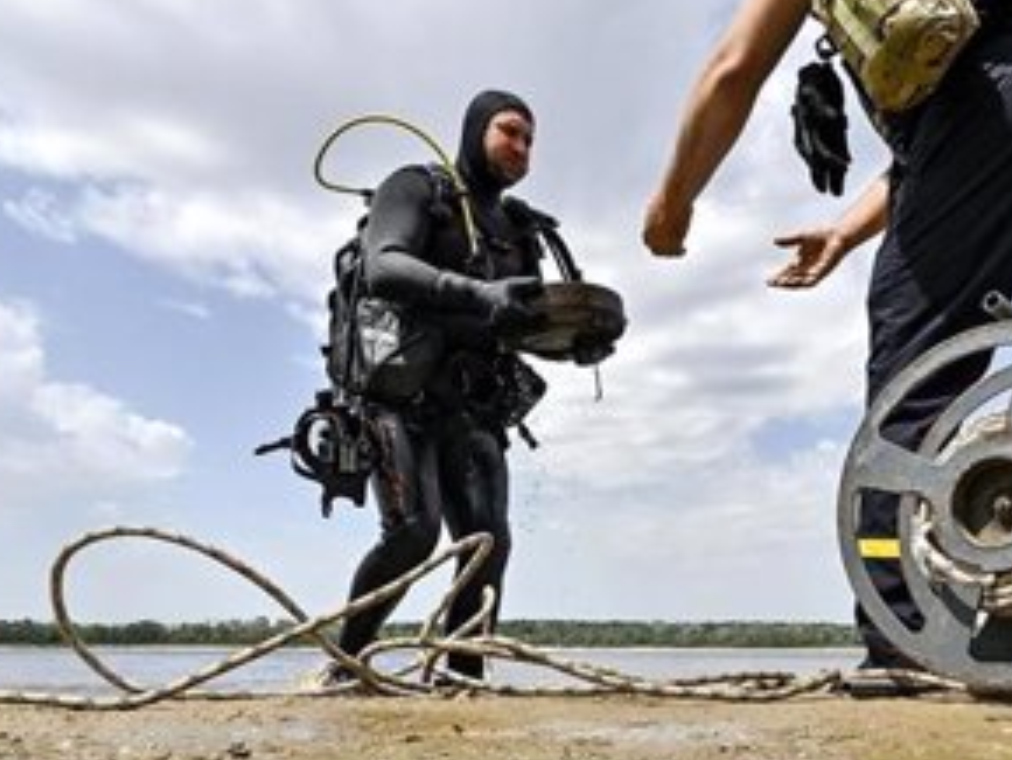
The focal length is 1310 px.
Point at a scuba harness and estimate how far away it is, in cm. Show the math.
Pixel: (421, 348)
Opposite edges: (257, 453), (558, 232)
Apparent size = √((558 − 257)² + (453 − 232)²) = 373 px
Real size ≈ 84.5 cm
Depth = focal length × real size / apparent size = 1310 × 84.5 / 373 = 296.8 cm
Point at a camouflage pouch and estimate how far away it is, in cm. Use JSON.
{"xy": [894, 15], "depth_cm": 171.9}
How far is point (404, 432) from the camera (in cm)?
290.3
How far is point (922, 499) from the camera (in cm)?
190.5
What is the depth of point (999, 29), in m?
1.826
